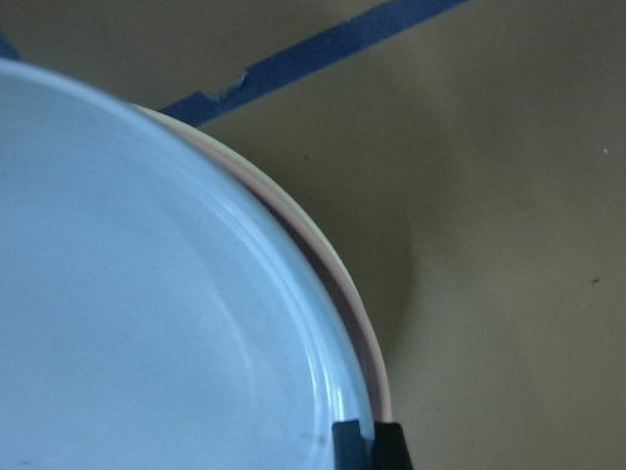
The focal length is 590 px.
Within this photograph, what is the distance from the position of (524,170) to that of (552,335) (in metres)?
0.064

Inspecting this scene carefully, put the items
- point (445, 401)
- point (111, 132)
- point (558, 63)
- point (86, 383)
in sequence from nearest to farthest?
point (111, 132) < point (558, 63) < point (86, 383) < point (445, 401)

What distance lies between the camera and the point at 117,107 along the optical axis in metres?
0.151

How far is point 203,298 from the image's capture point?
182mm

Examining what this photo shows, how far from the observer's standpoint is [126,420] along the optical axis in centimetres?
19.9

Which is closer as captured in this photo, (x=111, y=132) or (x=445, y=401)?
(x=111, y=132)

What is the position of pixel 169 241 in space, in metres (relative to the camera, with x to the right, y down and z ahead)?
(-0.043, 0.002, 0.177)

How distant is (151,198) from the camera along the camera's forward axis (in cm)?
16.9

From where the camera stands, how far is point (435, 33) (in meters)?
0.179

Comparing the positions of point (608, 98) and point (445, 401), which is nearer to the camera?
point (608, 98)

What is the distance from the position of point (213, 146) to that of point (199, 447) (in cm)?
10.0

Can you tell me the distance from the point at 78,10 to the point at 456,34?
0.117 m

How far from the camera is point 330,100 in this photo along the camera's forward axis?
7.43 inches

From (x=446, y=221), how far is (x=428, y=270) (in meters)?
0.019

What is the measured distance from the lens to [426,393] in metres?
0.224

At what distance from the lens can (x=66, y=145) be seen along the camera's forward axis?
0.540ft

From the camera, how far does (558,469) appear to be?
23.2 centimetres

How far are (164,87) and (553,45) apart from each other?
0.122 metres

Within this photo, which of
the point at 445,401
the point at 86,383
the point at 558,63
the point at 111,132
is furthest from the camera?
the point at 445,401

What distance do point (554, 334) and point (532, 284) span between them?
0.023 m

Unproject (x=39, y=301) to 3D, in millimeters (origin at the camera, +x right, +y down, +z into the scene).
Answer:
(-90, 22, 193)

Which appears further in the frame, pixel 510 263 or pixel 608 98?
pixel 510 263

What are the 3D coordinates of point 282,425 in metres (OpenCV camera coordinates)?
(-0.010, 0.060, 0.185)
